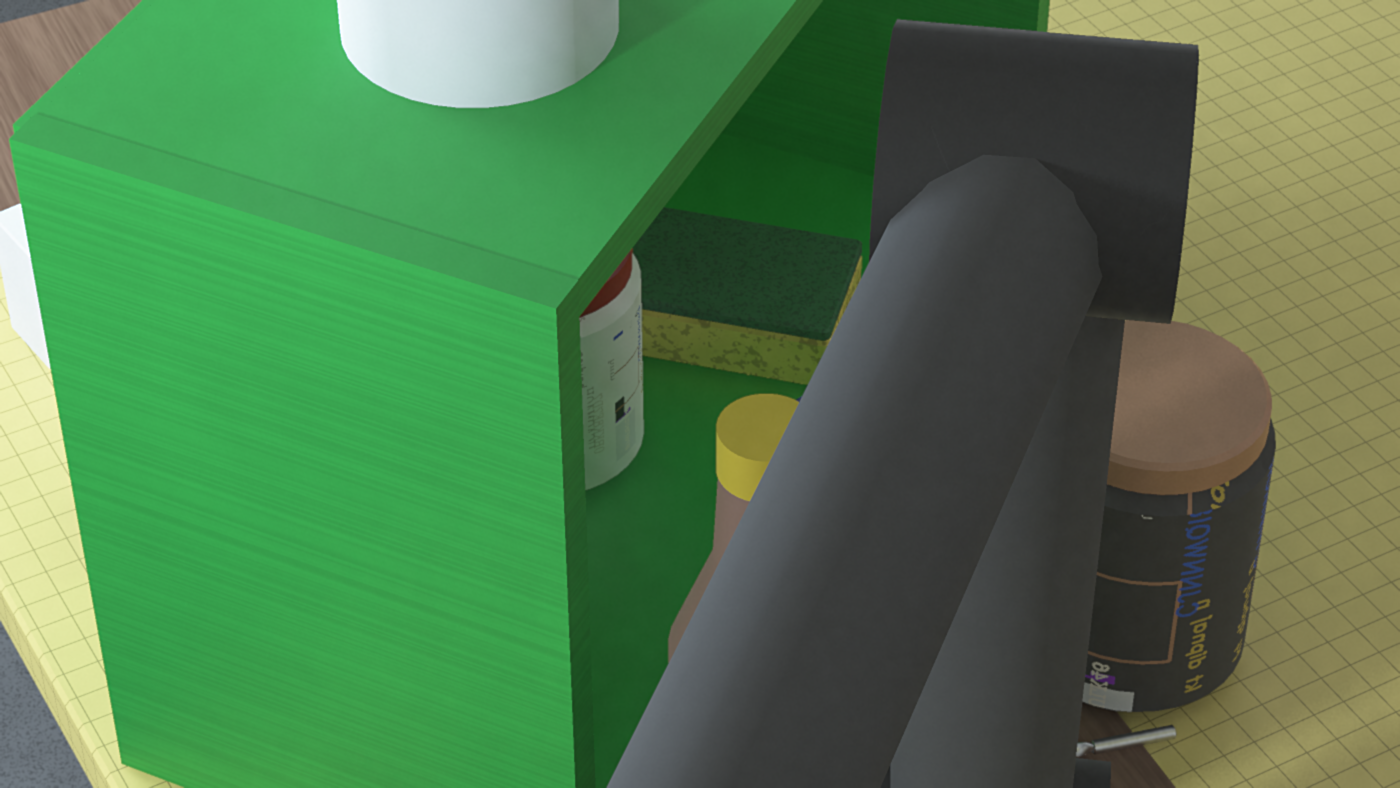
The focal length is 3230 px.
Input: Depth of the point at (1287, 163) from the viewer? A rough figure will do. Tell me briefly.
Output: Approximately 1434 millimeters.
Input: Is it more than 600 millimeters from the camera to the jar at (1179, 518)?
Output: Yes.
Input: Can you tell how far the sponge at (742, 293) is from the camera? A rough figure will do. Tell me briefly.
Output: Roughly 1297 millimeters.
